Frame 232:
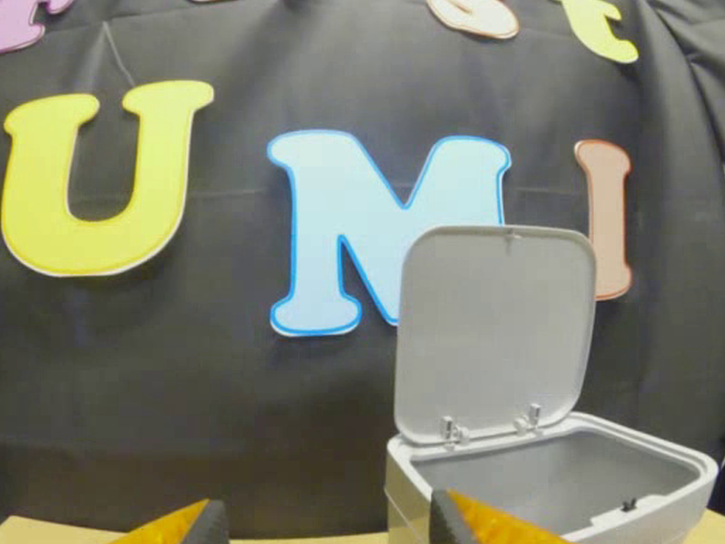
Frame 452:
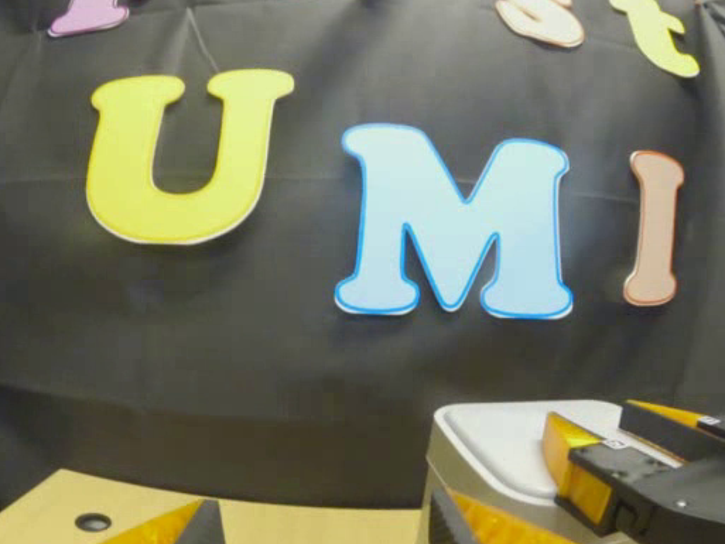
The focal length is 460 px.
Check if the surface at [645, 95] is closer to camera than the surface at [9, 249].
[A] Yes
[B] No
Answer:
B
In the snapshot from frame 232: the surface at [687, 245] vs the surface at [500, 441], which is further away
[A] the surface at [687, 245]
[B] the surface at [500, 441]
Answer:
A
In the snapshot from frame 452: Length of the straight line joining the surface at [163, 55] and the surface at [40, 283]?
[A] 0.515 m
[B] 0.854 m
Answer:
A
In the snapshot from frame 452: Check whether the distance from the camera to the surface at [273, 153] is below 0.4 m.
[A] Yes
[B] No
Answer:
B
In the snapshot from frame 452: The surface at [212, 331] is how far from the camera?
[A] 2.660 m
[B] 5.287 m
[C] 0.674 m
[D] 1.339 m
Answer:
C
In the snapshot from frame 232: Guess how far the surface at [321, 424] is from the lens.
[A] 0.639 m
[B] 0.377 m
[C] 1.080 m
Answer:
A
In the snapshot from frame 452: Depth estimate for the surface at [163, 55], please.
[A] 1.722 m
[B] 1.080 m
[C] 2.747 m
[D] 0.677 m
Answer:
D
